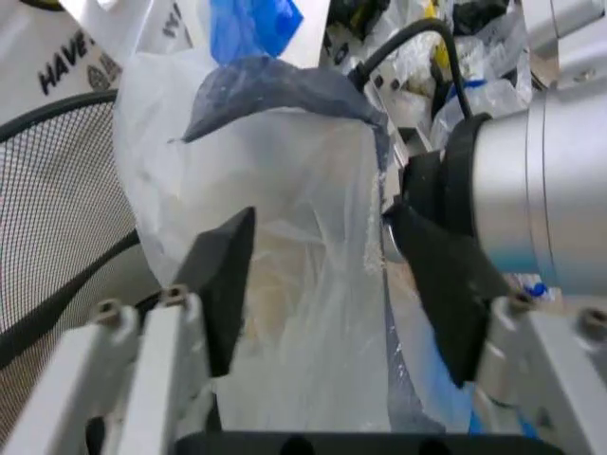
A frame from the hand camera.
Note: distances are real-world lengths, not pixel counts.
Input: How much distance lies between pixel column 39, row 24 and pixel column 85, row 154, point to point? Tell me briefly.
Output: Approximately 129 mm.
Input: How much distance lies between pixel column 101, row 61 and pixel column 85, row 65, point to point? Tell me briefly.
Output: Approximately 18 mm.
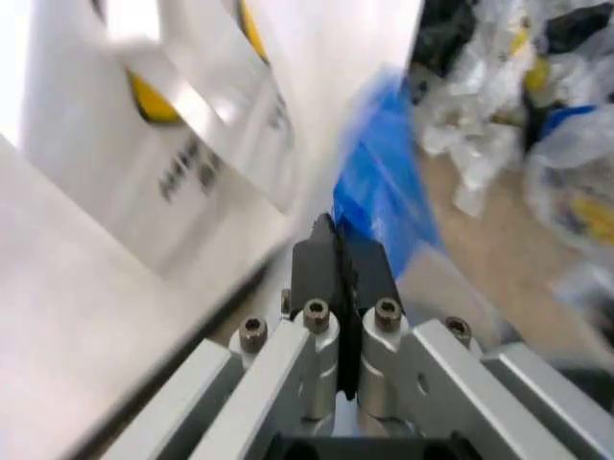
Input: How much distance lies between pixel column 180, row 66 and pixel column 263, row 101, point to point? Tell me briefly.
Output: Approximately 95 mm.
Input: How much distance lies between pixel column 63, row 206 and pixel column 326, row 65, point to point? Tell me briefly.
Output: Approximately 366 mm.
